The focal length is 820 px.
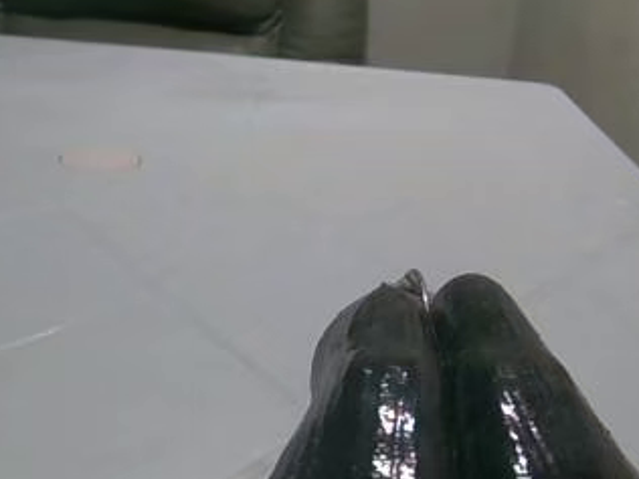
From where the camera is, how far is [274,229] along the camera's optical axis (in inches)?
17.49

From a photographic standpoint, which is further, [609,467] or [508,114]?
[508,114]

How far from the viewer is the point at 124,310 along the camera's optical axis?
34.5 cm

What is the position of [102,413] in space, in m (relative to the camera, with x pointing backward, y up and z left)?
(-0.277, -0.059, 0.073)

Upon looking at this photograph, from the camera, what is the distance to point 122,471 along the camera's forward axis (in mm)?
251

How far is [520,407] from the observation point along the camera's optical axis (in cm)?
6.8

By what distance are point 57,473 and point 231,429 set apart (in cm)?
5.7

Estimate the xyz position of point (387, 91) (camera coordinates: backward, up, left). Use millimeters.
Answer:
(-789, 141, -65)

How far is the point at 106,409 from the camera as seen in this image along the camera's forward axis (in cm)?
27.9

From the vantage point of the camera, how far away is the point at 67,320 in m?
0.333

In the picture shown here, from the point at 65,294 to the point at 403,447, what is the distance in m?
0.310

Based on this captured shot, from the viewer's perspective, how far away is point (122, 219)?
435 mm

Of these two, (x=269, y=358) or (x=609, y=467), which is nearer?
(x=609, y=467)

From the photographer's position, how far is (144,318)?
341mm

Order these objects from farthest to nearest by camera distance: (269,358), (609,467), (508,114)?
1. (508,114)
2. (269,358)
3. (609,467)

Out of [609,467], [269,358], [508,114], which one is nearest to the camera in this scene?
[609,467]

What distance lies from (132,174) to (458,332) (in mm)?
443

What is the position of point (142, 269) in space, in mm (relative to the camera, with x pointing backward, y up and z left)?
(-383, -14, 82)

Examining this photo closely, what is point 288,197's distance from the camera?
0.493m

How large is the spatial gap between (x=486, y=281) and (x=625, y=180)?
543 mm

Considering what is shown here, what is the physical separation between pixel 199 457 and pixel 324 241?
193 millimetres

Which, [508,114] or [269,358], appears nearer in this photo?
[269,358]

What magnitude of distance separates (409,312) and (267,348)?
245 mm
